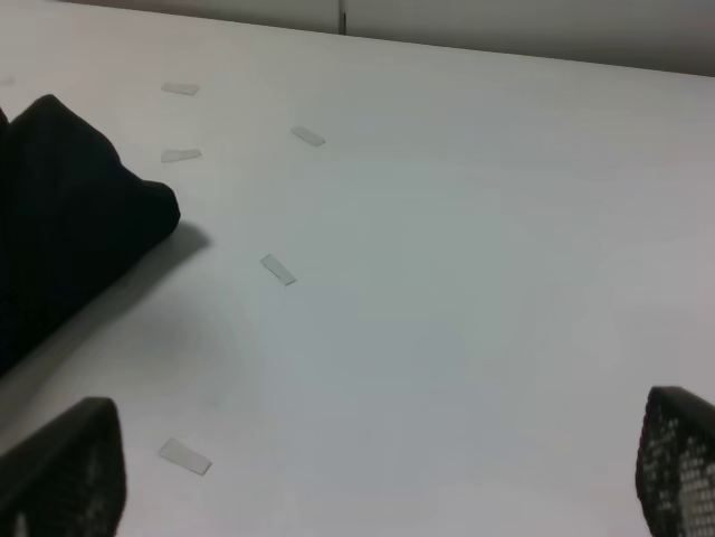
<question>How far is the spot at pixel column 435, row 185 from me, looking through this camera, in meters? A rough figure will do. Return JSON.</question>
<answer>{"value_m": 0.54}</answer>
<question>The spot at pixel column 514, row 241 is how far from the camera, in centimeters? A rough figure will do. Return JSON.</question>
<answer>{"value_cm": 51}</answer>
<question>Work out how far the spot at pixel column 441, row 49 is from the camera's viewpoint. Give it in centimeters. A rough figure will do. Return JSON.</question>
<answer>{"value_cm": 67}</answer>
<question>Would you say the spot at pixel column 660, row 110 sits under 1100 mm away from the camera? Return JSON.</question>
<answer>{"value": true}</answer>
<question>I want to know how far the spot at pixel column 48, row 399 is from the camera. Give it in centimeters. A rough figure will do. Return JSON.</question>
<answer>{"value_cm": 40}</answer>
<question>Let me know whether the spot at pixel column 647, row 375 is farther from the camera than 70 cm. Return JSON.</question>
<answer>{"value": false}</answer>
